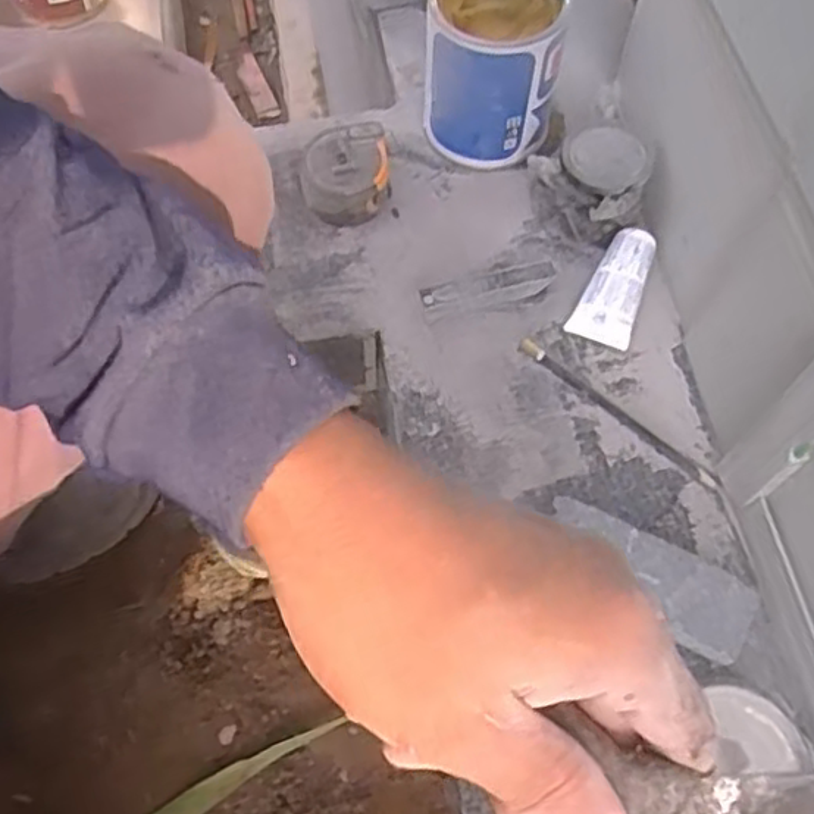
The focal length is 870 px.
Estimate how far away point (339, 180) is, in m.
0.65
